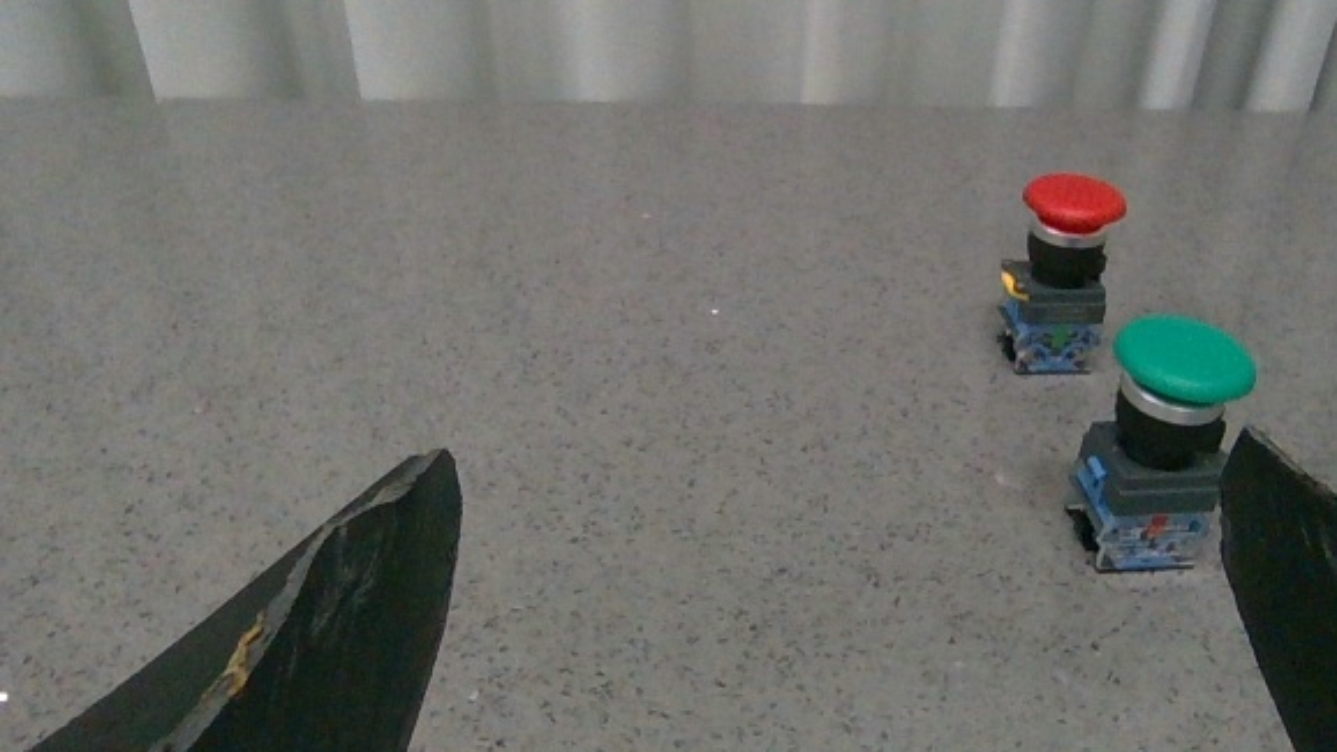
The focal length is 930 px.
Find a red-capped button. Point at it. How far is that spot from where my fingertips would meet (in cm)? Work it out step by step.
Where the fingertips would meet: at (833, 445), depth: about 10.2 cm
Red-capped button: at (1072, 204), depth: about 35.2 cm
Ahead = object depth - fingertip depth = 35.2 - 10.2 = 25.0 cm
Right of the fingertips: about 11.7 cm
Down from the fingertips: about -4.6 cm
Straight-line distance = sqrt(ahead^2 + right^2 + down^2) = sqrt(25.0^2 + 11.7^2 + (-4.6)^2) = 28.0 cm
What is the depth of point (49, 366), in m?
0.39
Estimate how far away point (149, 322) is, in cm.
41.4
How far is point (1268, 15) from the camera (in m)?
0.66
